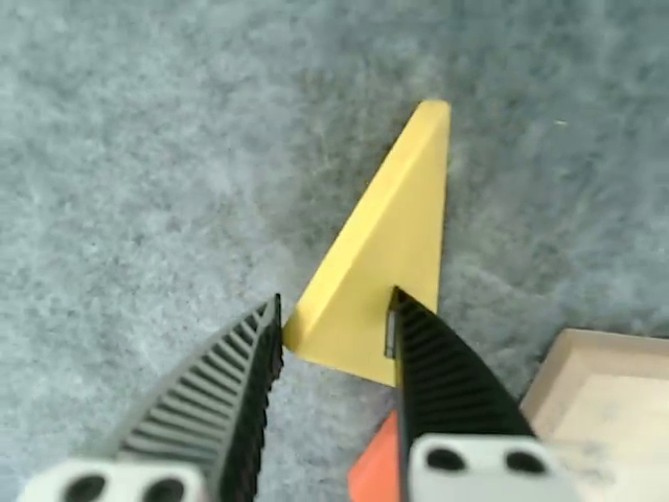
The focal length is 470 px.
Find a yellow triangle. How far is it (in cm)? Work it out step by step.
Pixel: (387, 246)
Edges: (333, 367), (446, 159)
Apparent size = sqrt((446 - 333)^2 + (367 - 159)^2) = 237 px
True size ≈ 6.0 cm
Distance = focal length * true size / apparent size = 470 * 6.0 / 237 = 11.9 cm
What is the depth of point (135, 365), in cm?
14.9
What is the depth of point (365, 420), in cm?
16.5
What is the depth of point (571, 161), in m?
0.116
